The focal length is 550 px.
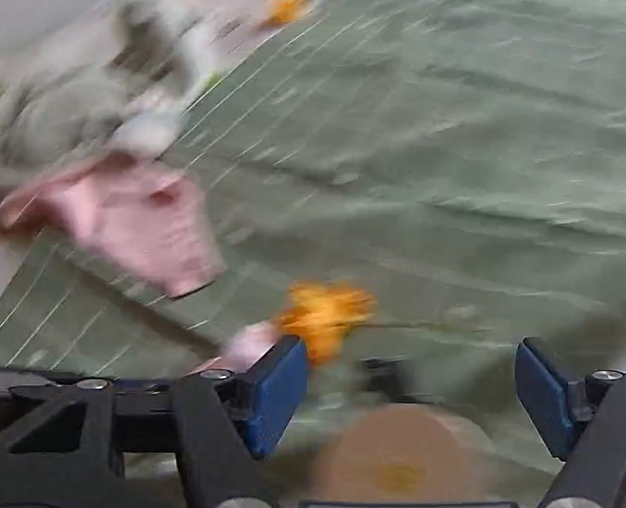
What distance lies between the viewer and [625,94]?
1.611 ft

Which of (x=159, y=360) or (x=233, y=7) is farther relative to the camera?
(x=233, y=7)

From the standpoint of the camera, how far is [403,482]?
0.735 feet

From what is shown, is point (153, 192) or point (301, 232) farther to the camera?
point (153, 192)

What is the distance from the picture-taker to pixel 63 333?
0.448 meters

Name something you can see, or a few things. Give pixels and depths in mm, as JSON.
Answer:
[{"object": "grey plush", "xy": [101, 83], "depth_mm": 639}, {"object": "pink towel", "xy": [139, 226], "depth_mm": 503}, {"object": "orange flower", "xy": [326, 313], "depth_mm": 379}]

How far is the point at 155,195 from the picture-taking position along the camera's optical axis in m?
0.526

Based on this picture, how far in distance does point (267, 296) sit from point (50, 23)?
3.293 ft

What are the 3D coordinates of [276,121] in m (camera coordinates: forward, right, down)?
(0.578, -0.041, -0.138)

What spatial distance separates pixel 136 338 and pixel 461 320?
248 millimetres

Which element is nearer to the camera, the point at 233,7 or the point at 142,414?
the point at 142,414

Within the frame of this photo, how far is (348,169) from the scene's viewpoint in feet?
1.629

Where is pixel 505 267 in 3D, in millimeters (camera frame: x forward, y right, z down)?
(380, 135, 10)

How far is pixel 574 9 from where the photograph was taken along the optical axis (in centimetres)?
61.8

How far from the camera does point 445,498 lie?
21.4 centimetres

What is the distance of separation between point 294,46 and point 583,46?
359 mm

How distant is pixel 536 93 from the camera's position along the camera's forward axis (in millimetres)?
518

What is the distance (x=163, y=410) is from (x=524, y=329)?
0.294 metres
